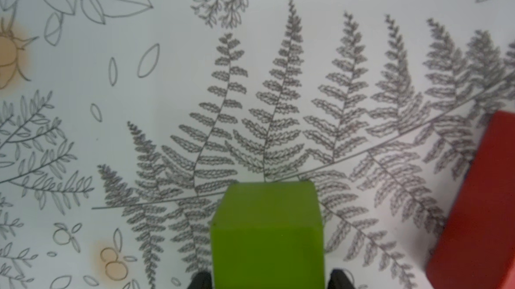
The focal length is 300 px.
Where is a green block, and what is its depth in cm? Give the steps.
Location: (268, 258)
Endpoints: (214, 284), (324, 281)
Apparent size = sqrt((324 - 214)^2 + (284 - 281)^2) = 110 px
True size: about 2.9 cm
Distance from the camera = focal length * true size / apparent size = 300 * 2.9 / 110 = 7.9 cm
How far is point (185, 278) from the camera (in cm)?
11.3
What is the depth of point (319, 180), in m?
0.102
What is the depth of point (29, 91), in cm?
10.6
